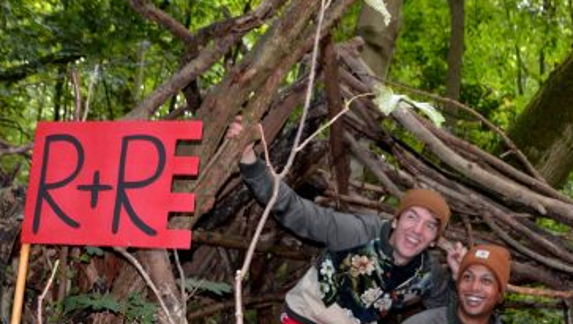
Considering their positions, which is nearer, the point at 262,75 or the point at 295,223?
the point at 262,75

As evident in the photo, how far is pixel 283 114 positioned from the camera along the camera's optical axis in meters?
3.03

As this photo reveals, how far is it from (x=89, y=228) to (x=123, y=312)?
0.29 m

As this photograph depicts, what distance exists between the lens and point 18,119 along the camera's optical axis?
6.00 metres

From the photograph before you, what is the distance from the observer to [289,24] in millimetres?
2282

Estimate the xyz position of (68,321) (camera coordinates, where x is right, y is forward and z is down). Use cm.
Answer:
(-72, 233, 54)

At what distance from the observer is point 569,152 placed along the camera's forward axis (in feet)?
14.6

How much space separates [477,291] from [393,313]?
2.93 ft

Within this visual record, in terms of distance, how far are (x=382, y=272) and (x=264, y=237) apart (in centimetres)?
90

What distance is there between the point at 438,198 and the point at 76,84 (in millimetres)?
1505

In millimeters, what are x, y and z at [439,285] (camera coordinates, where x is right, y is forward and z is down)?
(735, 3196, 590)

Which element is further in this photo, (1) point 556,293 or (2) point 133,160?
(1) point 556,293

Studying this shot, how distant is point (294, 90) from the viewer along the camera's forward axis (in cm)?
300

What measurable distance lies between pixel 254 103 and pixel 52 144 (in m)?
0.65

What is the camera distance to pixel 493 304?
105 inches

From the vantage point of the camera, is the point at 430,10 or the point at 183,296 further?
the point at 430,10

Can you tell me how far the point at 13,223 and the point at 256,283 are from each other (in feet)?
6.21

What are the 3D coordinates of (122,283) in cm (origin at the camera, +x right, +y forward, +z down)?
(-54, 231, 41)

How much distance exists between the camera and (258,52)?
2.34 m

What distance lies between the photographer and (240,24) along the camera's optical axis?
8.22 ft

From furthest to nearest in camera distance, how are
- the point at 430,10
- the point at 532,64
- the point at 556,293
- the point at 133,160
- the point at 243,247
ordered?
the point at 532,64
the point at 430,10
the point at 243,247
the point at 556,293
the point at 133,160

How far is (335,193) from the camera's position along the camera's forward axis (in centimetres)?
362

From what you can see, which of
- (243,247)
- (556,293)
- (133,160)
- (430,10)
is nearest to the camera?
(133,160)
